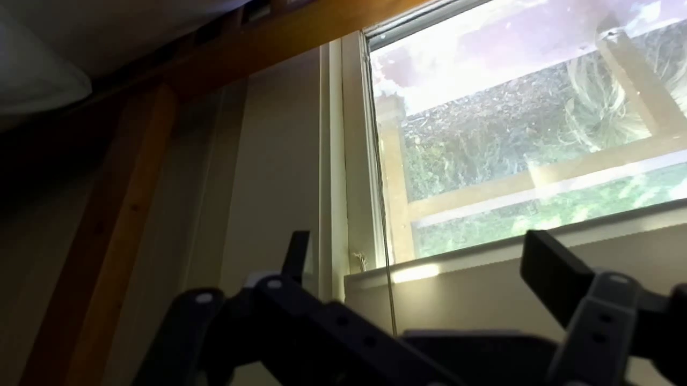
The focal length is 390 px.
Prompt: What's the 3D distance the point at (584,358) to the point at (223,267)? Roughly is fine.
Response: They're about 19in apart.

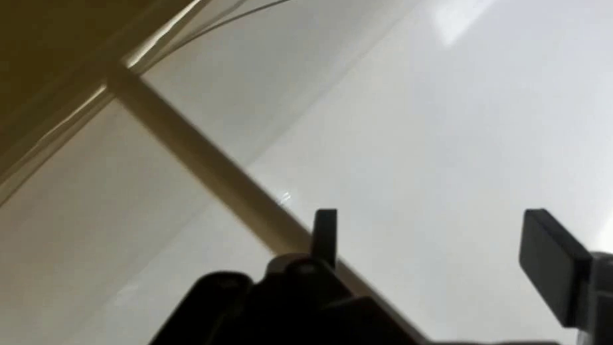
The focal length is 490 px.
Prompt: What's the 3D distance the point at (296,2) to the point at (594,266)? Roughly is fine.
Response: They're about 13in apart.

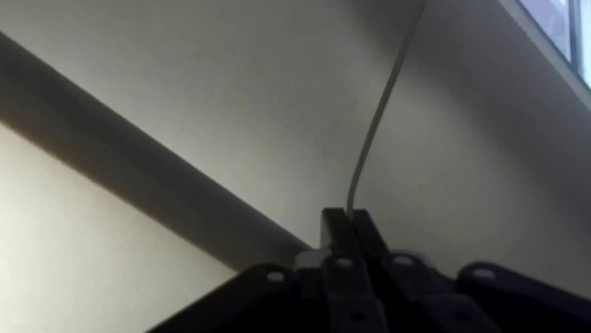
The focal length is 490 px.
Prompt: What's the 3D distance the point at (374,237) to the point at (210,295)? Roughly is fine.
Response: They're about 2in apart.

